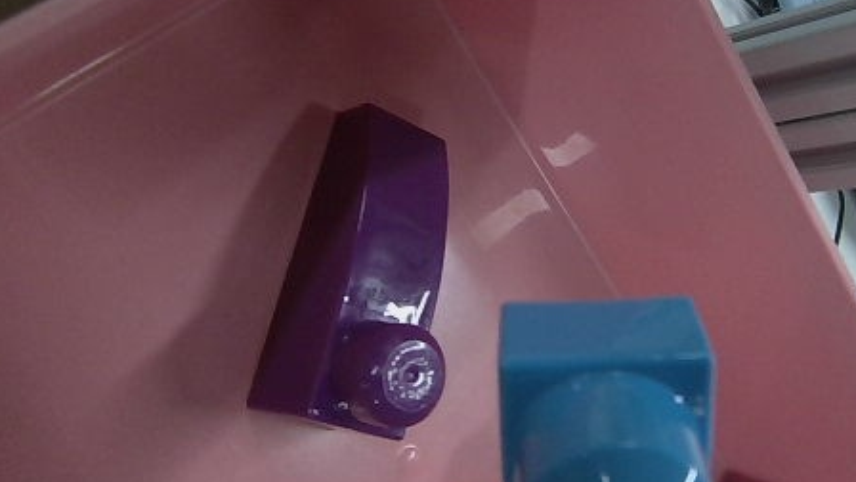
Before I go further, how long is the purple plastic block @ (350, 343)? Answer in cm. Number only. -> 9.3
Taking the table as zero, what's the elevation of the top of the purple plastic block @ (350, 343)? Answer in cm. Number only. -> 14.1
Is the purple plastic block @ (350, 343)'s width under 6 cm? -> yes
